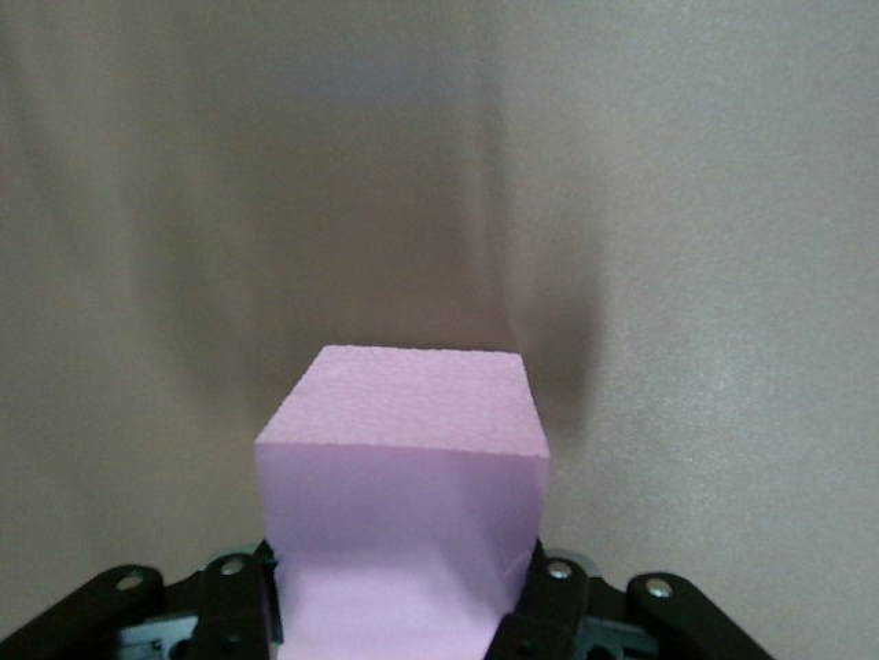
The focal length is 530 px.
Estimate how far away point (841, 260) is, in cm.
13.7
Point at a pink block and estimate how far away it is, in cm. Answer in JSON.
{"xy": [404, 457], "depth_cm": 10.2}
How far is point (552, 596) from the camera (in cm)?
10.5
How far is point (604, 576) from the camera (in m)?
0.173
